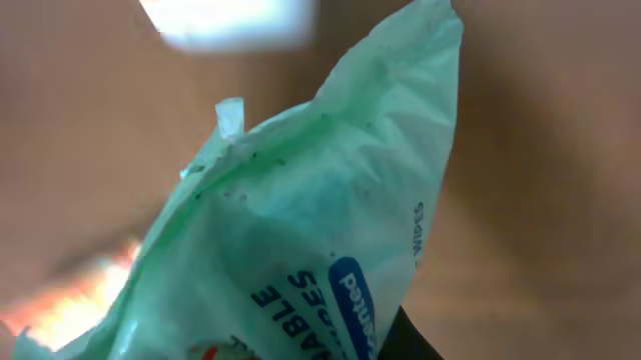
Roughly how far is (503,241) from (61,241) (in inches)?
11.07

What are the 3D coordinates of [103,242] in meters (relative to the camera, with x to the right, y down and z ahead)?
(-0.127, 0.038, 0.192)

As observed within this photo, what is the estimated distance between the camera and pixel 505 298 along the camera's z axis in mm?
221

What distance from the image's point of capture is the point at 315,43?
215 millimetres

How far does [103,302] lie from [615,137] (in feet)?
1.204

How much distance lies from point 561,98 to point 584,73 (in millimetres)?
29

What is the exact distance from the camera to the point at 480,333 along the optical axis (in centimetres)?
21.7

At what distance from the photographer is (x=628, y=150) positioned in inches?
9.49

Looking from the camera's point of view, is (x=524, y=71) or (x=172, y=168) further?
(x=524, y=71)

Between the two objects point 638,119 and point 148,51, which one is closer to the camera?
point 148,51

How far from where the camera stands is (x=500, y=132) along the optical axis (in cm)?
22.9

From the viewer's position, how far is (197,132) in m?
0.202

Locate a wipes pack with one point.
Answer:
(299, 230)

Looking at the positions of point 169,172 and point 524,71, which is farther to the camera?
point 524,71

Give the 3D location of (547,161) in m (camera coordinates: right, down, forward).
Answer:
(0.165, -0.012, 0.232)

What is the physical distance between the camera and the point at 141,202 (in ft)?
0.642

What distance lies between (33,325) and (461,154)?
283 millimetres

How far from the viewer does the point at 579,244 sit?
0.757ft
